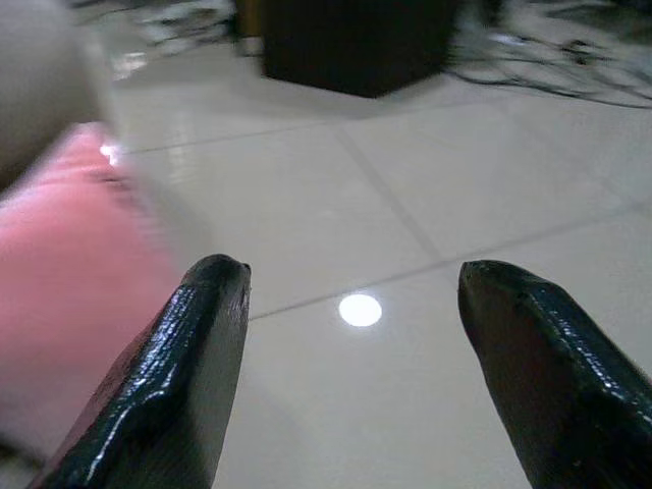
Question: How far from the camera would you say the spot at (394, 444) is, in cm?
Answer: around 53.4 cm

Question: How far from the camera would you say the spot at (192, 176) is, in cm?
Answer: around 87.5 cm

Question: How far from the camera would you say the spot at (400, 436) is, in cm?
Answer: around 54.2 cm

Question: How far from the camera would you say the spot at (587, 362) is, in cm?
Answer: around 6.1 cm

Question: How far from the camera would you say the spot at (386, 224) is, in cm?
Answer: around 82.1 cm

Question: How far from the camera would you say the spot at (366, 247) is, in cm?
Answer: around 78.1 cm

